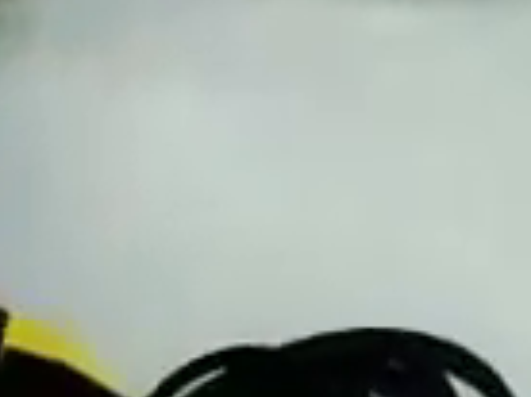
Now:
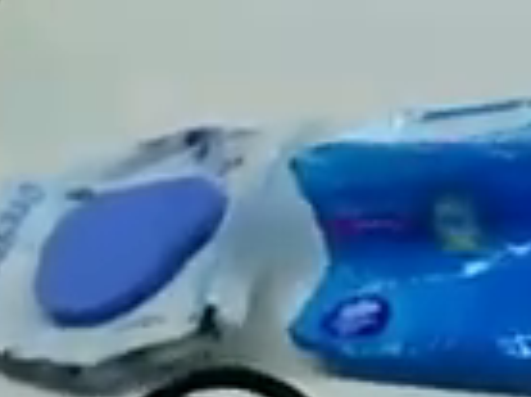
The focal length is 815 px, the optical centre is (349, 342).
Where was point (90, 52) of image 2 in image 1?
out of view
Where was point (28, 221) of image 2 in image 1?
out of view
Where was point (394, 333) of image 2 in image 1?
out of view
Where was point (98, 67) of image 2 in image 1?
out of view
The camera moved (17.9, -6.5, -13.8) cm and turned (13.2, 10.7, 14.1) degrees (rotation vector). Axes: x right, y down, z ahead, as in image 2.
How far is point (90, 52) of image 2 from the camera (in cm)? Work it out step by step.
Match in image 1: out of view, so can't triangulate
Estimated depth ~ 55.1 cm
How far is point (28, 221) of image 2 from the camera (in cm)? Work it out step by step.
Match in image 1: out of view, so can't triangulate
Estimated depth ~ 40.1 cm
